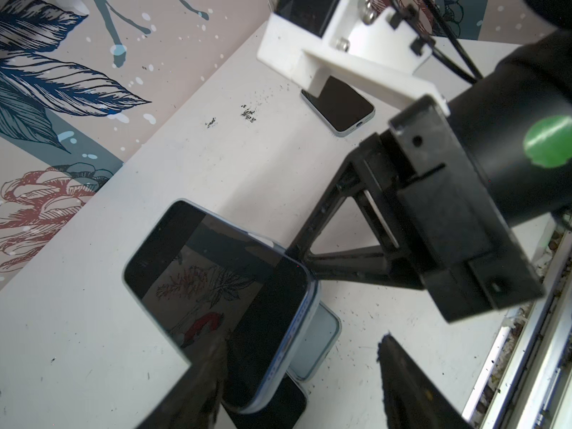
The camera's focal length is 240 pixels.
How far apart sideways are the gripper tips and the dark phone at pixel (279, 416), and in what direction in mm?
20 to the left
find the forward offset of the dark phone at pixel (279, 416) from the fingertips along the approach axis
Use mm.
69
